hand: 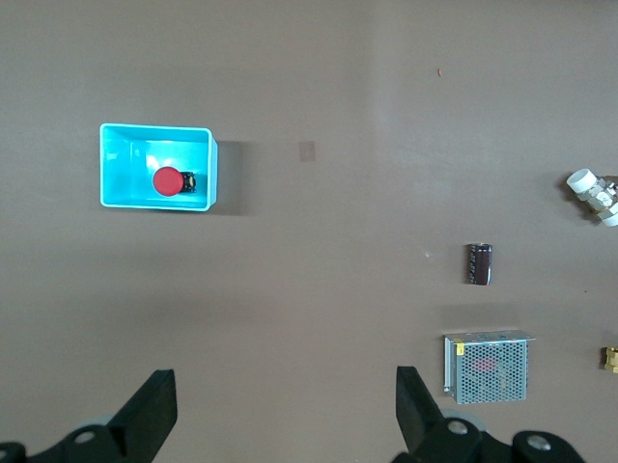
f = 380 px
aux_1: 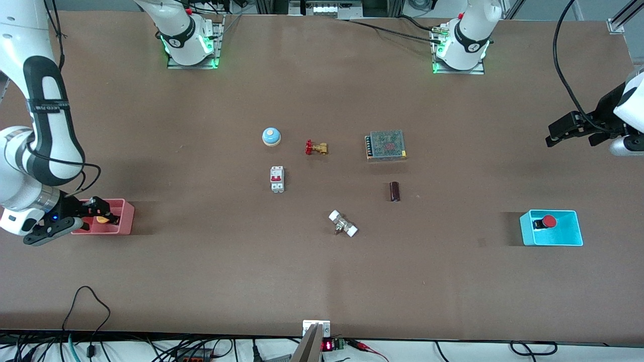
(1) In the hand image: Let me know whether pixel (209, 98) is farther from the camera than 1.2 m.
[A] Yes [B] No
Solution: [B] No
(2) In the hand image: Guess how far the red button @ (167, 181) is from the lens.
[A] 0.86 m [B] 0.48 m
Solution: [B] 0.48 m
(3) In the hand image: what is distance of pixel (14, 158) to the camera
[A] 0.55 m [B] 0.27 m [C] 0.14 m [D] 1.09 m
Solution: [A] 0.55 m
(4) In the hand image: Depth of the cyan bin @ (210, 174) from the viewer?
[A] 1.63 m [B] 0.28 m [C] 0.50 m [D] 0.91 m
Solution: [C] 0.50 m
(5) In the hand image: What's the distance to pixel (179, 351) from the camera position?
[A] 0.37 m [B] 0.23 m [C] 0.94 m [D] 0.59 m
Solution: [D] 0.59 m
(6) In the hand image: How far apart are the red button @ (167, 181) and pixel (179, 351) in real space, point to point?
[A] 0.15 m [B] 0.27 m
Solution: [B] 0.27 m
